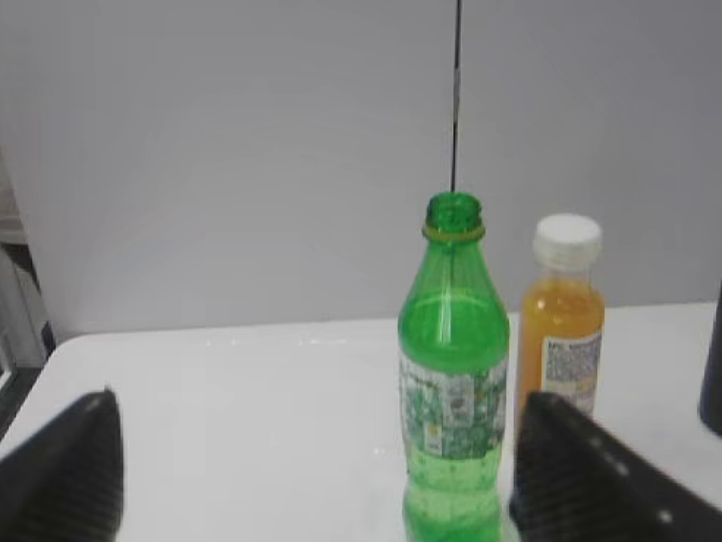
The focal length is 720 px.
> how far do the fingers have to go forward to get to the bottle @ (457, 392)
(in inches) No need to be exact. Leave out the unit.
9
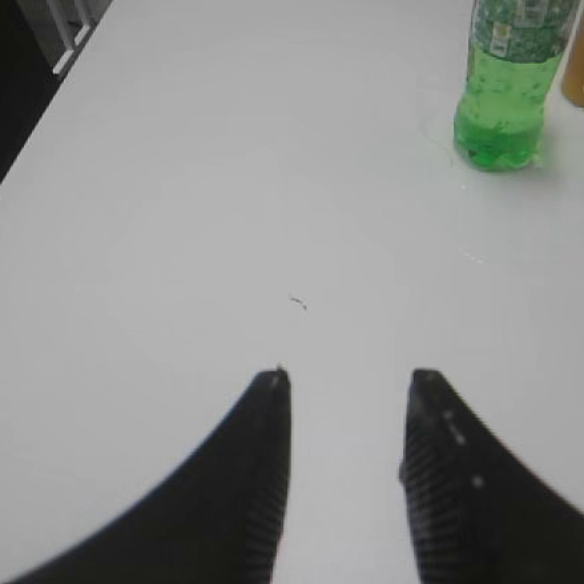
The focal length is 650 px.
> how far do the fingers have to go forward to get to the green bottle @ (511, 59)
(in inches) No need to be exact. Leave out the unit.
12
